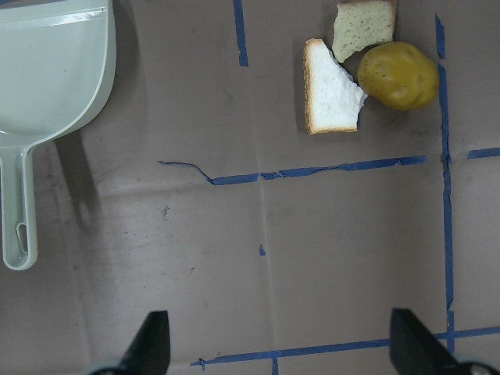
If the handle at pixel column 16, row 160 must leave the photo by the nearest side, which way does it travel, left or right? left
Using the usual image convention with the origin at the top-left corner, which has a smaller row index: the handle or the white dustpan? the white dustpan
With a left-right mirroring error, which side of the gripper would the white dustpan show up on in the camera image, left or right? right
